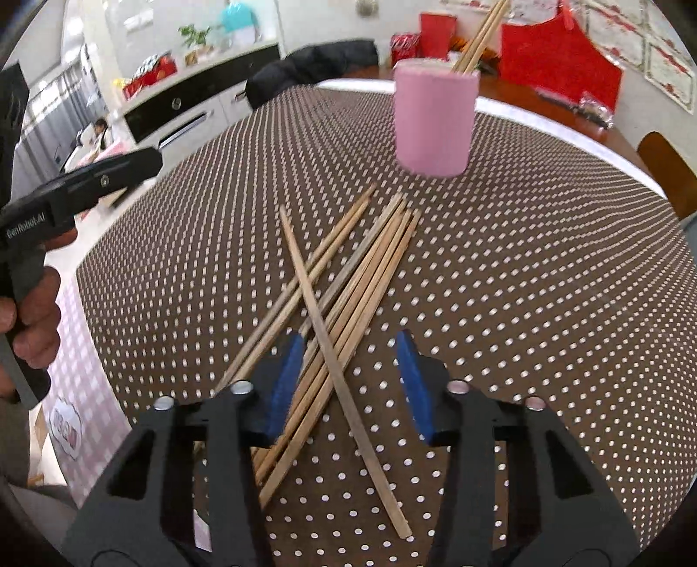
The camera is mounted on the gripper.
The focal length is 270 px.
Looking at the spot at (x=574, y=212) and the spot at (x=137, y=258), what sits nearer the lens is the spot at (x=574, y=212).
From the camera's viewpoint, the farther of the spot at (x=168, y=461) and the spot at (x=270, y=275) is the spot at (x=270, y=275).
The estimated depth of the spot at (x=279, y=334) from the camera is 16 centimetres.
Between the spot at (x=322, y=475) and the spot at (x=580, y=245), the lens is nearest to the spot at (x=322, y=475).
